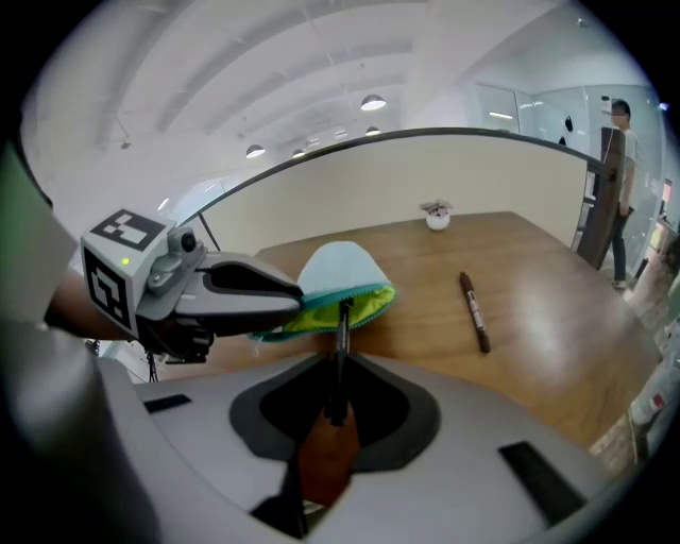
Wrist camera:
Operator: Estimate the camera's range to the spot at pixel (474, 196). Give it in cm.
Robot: 40.4
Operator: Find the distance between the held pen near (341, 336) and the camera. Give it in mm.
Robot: 125
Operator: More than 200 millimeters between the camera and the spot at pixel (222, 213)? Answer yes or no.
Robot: yes
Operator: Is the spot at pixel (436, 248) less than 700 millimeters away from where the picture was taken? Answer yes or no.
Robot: yes
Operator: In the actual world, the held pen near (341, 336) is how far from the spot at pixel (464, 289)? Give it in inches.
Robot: 8.2
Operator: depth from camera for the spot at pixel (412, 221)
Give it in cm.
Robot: 48.0
